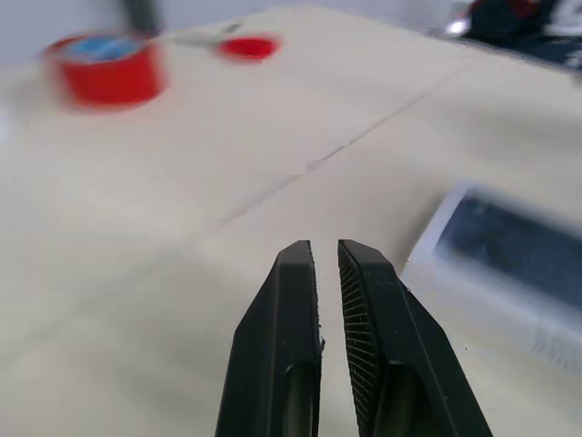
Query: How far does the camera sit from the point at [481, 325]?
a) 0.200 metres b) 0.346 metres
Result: a)
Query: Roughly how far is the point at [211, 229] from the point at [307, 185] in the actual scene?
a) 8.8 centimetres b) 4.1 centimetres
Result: a)
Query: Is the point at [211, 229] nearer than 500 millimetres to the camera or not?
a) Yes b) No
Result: a)
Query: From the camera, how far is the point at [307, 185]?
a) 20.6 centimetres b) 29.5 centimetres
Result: b)
